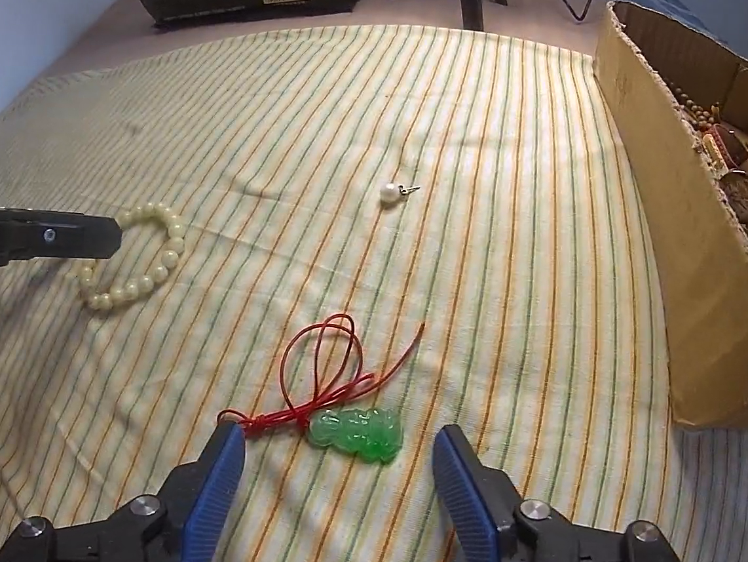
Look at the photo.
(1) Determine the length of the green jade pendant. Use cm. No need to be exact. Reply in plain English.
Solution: Judging from the image, the green jade pendant is about 3 cm long.
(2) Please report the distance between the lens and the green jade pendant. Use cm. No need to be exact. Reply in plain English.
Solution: The green jade pendant sits 12 cm from the camera.
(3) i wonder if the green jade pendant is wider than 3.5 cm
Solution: No
